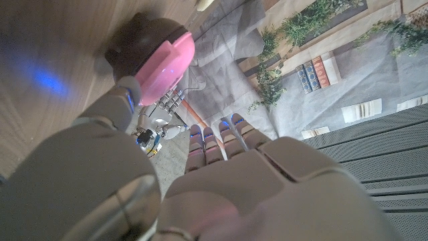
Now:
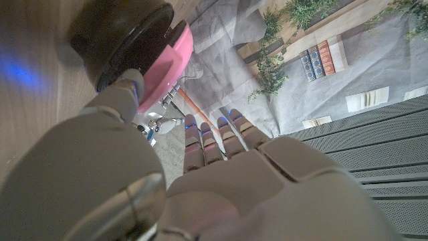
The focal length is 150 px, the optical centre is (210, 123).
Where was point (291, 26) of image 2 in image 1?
[287, 43]
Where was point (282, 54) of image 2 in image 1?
[280, 68]
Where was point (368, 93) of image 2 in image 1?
[363, 104]
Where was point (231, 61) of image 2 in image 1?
[232, 74]
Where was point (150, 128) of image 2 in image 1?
[157, 134]
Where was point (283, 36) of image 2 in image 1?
[280, 52]
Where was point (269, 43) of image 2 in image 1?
[267, 58]
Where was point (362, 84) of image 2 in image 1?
[356, 96]
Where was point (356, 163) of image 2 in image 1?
[357, 174]
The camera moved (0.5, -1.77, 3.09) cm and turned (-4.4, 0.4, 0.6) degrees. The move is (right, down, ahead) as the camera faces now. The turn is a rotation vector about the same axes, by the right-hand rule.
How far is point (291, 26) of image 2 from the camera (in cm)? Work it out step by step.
In image 1: (287, 43)
Lens distortion: small, but non-square pixels can throw off triangulation
Estimated depth ≈ 57.0 cm
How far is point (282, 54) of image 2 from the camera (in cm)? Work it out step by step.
In image 1: (280, 68)
Lens distortion: small, but non-square pixels can throw off triangulation
Estimated depth ≈ 64.2 cm
